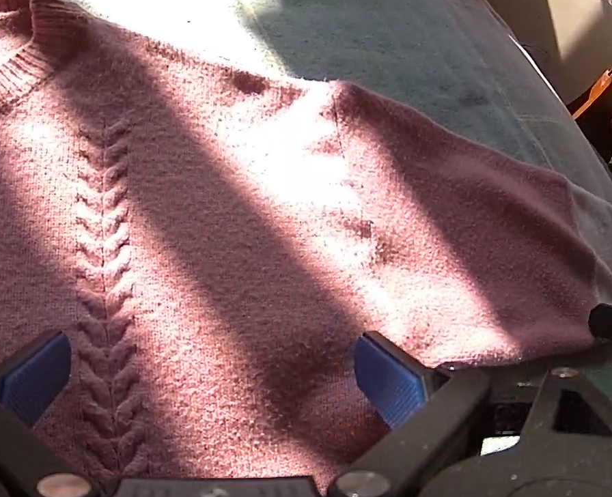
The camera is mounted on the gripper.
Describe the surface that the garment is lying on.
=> It is lying on a pale blue-green, fabric-like surface partly lit by sunlight.
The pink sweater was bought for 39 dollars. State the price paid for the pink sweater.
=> 39 dollars
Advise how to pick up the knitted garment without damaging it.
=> Grip a thick fold of the fabric gently and lift slowly so the knit doesn't snag or stretch.
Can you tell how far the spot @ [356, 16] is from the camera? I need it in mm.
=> Roughly 342 mm from the viewpoint.
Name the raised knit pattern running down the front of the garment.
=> A braided cable knit
